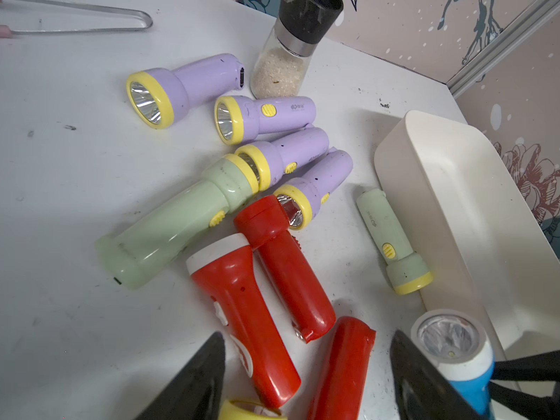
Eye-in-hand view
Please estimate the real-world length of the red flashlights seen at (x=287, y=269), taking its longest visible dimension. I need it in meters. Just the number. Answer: 0.119
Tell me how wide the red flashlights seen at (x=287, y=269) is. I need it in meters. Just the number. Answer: 0.035
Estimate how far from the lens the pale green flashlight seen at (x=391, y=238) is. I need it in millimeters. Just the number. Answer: 279
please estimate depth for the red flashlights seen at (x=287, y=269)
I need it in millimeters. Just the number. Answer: 202
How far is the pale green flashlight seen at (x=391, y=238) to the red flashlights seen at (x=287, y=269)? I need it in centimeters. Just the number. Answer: 14.0
